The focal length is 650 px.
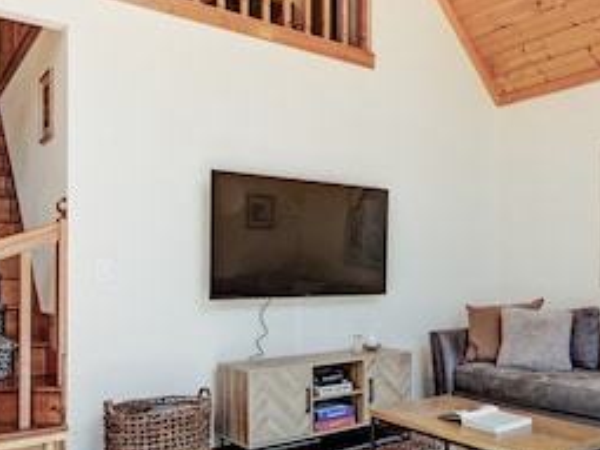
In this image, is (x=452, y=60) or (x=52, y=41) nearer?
(x=52, y=41)

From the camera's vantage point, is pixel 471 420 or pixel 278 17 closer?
pixel 471 420

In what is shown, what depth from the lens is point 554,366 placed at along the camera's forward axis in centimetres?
389

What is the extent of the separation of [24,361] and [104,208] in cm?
86

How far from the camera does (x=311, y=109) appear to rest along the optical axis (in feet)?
14.2

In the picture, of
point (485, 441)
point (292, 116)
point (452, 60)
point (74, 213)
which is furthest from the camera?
point (452, 60)

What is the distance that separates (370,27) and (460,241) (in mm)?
1712

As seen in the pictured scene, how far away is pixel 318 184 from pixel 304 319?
34.4 inches

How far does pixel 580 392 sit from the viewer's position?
133 inches

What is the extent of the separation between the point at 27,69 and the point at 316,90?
2099 mm

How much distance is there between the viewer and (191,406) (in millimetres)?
3415

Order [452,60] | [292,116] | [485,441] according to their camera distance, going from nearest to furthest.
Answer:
1. [485,441]
2. [292,116]
3. [452,60]

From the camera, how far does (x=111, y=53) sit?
376 cm

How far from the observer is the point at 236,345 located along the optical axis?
401 cm

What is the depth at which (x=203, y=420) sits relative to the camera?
3393 millimetres

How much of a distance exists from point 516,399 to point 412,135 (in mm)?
2066

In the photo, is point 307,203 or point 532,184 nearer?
point 307,203

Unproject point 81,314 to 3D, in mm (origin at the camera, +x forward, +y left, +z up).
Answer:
(3567, 1079, -473)

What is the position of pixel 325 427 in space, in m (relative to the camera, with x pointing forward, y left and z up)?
(3.75, -0.17, -1.19)

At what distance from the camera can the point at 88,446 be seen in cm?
351

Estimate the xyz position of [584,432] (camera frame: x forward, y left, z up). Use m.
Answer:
(2.57, -1.22, -0.89)

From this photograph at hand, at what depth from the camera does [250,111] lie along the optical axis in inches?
163

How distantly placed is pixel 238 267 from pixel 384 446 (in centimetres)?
142
